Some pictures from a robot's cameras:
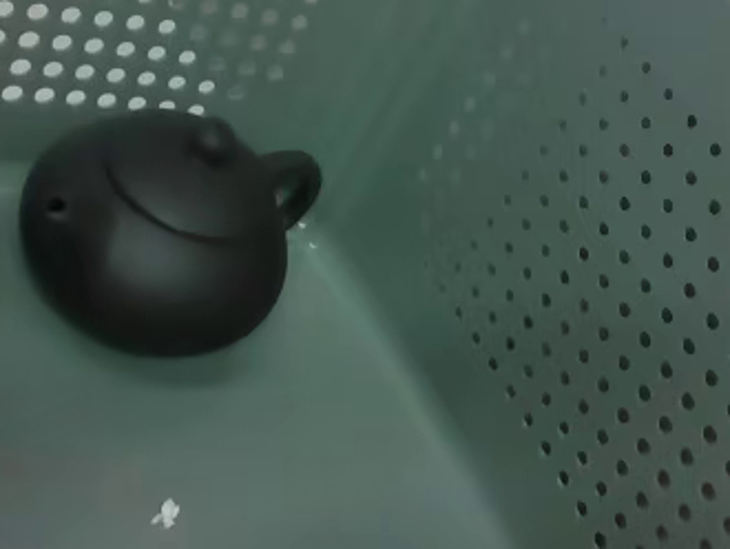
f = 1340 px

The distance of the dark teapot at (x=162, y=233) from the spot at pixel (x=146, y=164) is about 2.2 cm.
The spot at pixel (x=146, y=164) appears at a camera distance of 37.7 cm.
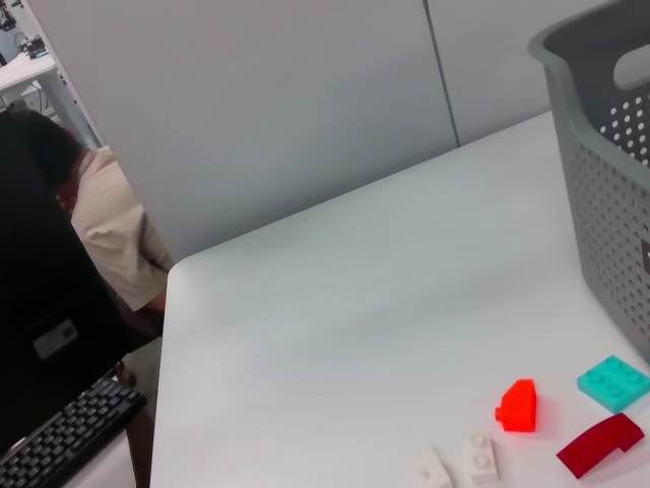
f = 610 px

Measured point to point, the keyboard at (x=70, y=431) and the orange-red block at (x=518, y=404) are 65.4 cm apart.
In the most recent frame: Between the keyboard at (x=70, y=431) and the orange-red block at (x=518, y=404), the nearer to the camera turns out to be the orange-red block.
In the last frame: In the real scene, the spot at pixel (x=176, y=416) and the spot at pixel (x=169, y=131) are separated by 32.8 cm, point to point.
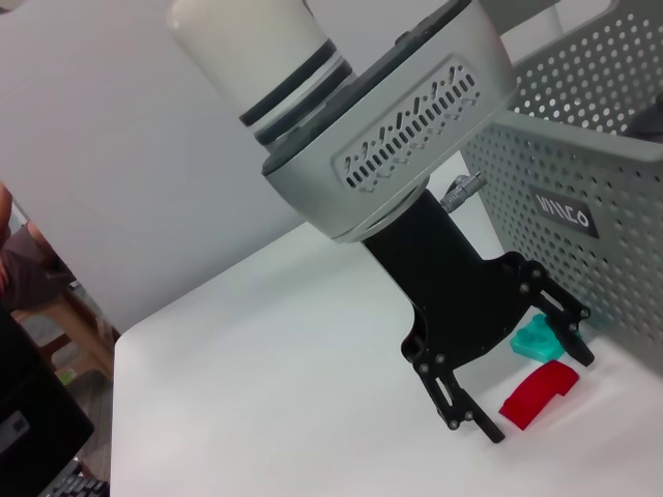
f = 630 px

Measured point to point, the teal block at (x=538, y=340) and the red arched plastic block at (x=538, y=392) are 4.6 cm apart.
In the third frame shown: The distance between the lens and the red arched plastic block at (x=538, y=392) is 36.1 cm.
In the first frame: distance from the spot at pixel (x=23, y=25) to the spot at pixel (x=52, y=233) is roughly 6.2 cm
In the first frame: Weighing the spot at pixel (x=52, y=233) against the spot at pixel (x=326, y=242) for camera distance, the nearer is the spot at pixel (x=52, y=233).
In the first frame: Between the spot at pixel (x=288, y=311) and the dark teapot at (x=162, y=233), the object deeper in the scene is the spot at pixel (x=288, y=311).
